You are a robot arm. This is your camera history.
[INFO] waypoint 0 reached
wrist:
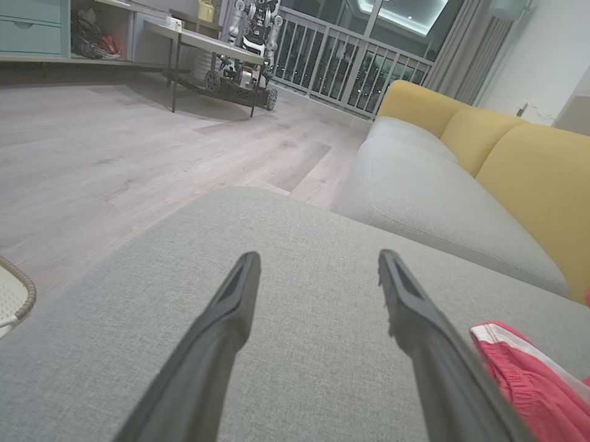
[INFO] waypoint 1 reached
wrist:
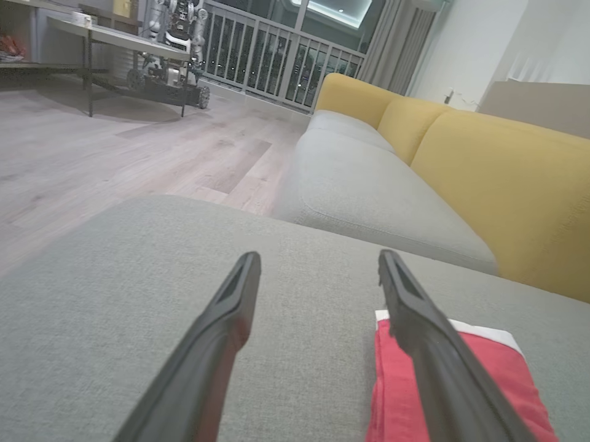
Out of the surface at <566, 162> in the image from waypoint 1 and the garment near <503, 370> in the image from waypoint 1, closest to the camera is the garment near <503, 370> in the image from waypoint 1.
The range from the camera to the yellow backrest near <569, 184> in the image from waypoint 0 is 85 cm.
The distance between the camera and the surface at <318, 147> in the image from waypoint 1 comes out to 116 cm.
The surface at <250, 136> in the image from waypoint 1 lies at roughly 251 cm from the camera.
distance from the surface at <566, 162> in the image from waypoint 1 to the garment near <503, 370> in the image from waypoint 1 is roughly 72 cm
